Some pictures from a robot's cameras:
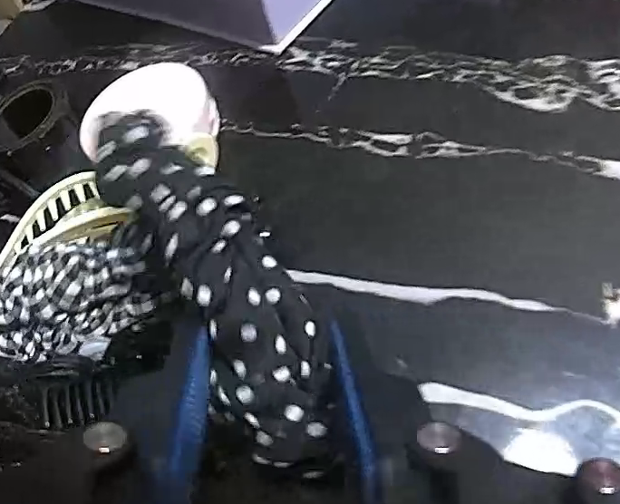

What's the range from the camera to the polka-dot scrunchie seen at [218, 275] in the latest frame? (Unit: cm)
approx. 12.2 cm
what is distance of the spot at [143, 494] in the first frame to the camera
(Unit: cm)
approx. 7.3 cm
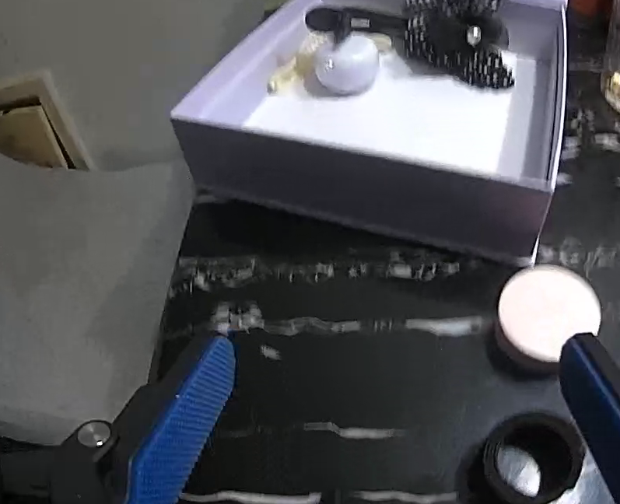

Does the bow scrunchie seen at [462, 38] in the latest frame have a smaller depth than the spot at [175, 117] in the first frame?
no
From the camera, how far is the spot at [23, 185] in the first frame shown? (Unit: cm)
approx. 19.3 cm
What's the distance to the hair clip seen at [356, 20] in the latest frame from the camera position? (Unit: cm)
approx. 35.7 cm
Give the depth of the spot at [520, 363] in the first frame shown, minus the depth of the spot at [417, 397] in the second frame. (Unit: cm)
-6.9 cm
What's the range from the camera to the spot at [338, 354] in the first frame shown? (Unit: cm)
approx. 11.1 cm
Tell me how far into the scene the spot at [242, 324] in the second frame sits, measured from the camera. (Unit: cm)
approx. 25.3 cm
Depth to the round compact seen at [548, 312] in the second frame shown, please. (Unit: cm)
approx. 20.2 cm
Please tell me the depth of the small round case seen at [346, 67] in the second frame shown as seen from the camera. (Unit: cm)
approx. 33.4 cm
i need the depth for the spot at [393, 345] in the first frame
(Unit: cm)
approx. 15.5 cm
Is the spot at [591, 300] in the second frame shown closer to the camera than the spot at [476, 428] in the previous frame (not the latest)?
no
